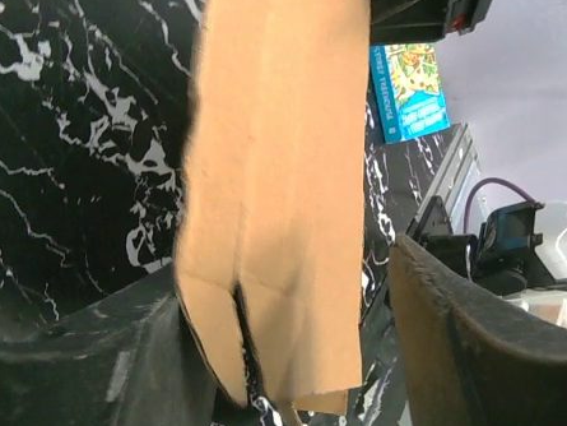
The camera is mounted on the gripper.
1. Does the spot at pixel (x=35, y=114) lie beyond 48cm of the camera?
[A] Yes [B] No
B
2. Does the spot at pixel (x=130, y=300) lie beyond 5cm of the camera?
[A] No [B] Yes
B
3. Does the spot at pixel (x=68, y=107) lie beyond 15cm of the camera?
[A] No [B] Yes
B
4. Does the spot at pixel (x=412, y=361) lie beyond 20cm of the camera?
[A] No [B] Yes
A
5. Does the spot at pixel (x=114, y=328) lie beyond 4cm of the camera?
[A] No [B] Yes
B
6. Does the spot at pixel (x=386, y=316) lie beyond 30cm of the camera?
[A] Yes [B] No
A
